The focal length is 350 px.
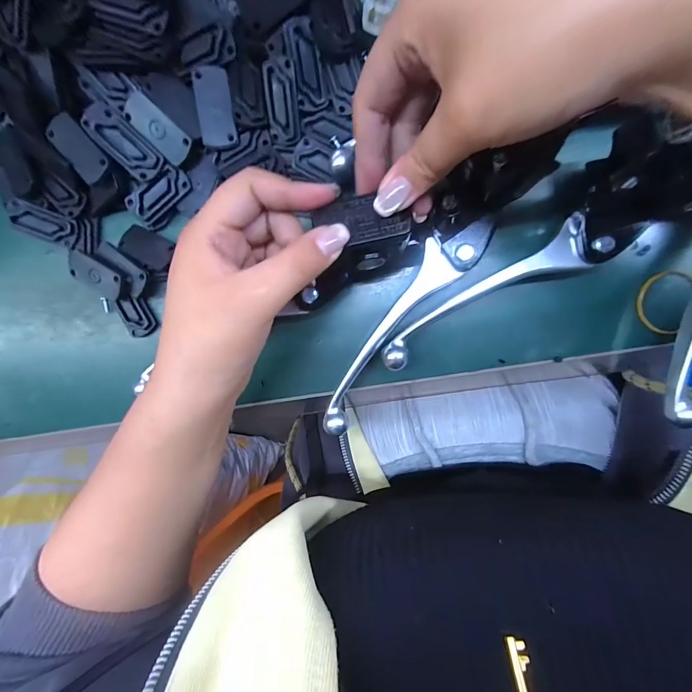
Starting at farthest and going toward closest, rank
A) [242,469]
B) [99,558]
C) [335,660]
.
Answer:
[242,469] → [99,558] → [335,660]

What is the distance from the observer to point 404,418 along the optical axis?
28.9 centimetres

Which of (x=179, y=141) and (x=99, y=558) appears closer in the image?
(x=99, y=558)

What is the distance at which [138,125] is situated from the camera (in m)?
0.24

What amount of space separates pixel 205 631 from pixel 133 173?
0.902 ft

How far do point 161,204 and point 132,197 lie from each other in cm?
2.1

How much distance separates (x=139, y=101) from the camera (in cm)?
23.3

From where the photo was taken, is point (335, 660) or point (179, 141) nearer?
point (335, 660)

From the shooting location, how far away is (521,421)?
26.0 cm

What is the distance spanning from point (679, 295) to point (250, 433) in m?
1.02

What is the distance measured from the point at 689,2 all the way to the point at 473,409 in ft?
0.75

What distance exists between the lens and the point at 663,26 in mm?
98

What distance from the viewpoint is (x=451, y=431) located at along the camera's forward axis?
0.27 m

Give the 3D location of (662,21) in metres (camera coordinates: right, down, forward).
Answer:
(0.089, -0.091, 0.098)

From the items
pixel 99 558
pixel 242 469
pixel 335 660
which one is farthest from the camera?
pixel 242 469

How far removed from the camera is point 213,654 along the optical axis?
142mm

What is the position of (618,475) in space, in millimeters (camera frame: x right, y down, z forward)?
(195, 93, 249)

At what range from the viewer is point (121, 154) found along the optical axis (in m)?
0.24

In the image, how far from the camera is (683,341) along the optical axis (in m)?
0.22

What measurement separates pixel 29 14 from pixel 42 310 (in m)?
0.20

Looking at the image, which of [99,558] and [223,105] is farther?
[223,105]

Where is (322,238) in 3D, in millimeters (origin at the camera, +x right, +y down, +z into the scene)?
(-12, -53, 171)
